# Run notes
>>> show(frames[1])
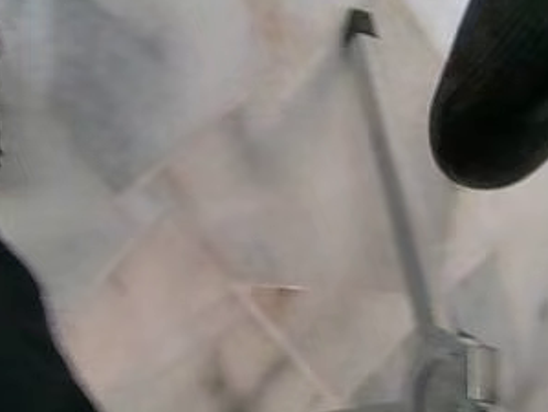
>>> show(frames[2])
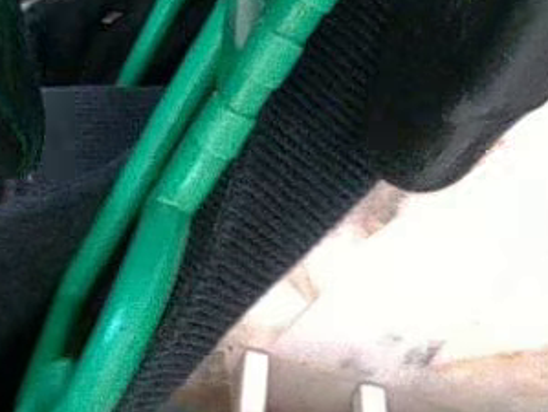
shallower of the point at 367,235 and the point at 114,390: the point at 114,390
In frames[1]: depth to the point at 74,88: 626 mm
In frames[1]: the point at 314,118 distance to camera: 709 mm
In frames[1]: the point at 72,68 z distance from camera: 622 mm
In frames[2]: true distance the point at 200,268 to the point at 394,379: 1040 mm
